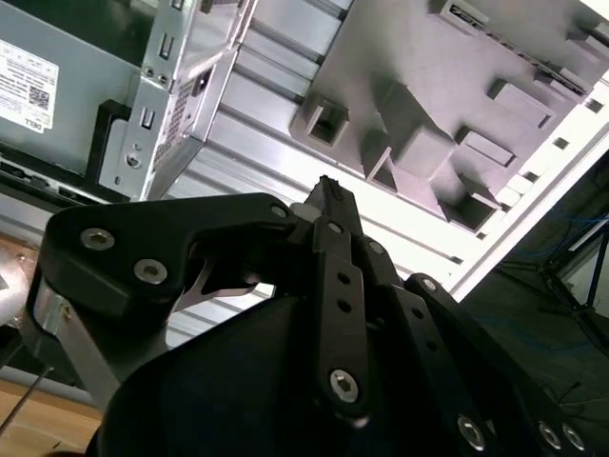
depth from camera for the spot at x=567, y=86
Roughly is fine.
=> about 31 cm
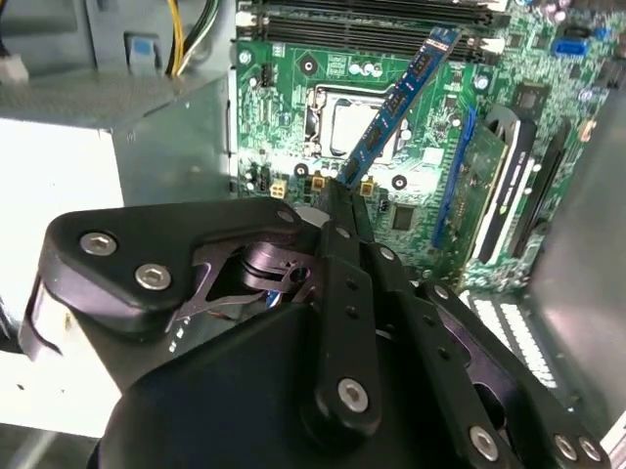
depth from camera for the spot at x=366, y=282
Roughly is fine.
=> about 10 cm
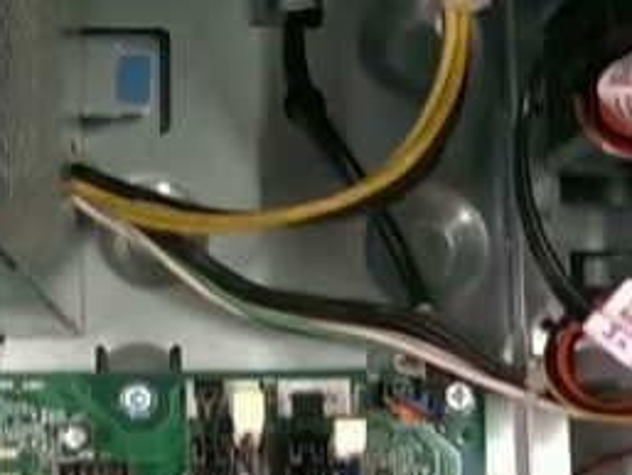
depth from camera for the spot at x=6, y=114
Roughly is fine.
=> about 13 cm
